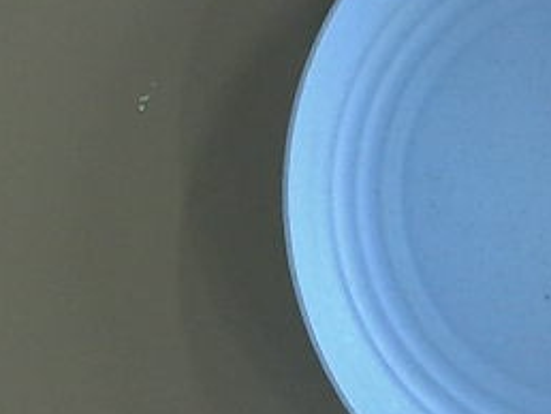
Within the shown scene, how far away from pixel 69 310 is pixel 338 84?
110 millimetres

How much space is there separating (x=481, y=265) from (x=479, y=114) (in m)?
0.049

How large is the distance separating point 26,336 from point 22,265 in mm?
22

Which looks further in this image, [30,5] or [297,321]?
[297,321]

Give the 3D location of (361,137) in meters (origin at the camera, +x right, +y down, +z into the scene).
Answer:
(0.027, -0.022, 0.323)

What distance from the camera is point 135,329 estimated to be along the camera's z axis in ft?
1.037

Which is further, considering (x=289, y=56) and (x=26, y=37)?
(x=289, y=56)

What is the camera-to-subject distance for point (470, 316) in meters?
0.336

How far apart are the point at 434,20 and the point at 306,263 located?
0.089m

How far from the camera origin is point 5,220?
306mm

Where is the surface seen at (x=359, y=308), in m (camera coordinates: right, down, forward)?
(0.026, 0.031, 0.322)

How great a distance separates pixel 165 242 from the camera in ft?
1.042

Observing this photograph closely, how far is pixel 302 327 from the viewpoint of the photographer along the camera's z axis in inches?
12.94

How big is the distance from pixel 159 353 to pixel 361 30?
11.9cm

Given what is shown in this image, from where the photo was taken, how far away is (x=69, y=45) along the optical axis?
1.012 ft

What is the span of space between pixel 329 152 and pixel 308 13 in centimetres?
4.7

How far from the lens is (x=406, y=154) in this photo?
330 millimetres

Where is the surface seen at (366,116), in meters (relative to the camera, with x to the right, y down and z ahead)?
(0.028, -0.029, 0.322)

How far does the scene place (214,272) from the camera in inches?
12.66

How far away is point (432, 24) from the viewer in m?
0.327
